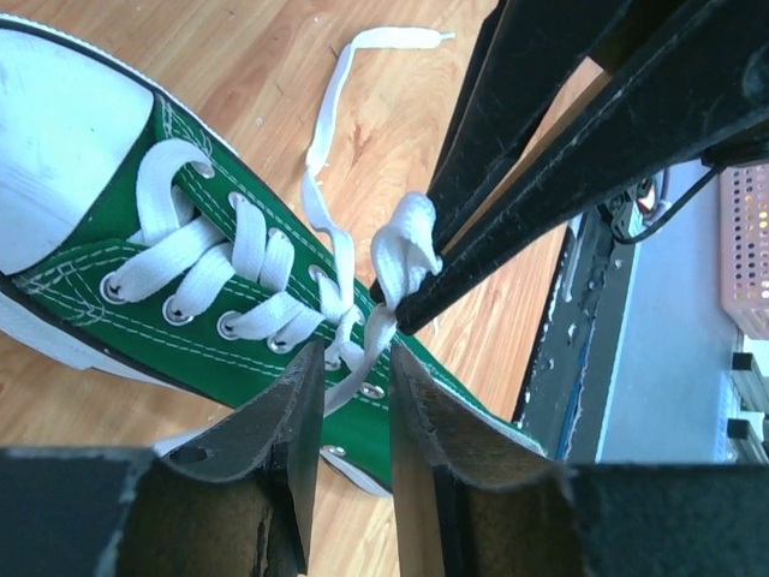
To reach the white toe cap, the hand has to go left.
Right now, the shoe is nine centimetres from the gripper tips.
Looking down the gripper's axis, the fingertips are behind the white toe cap by four centimetres.
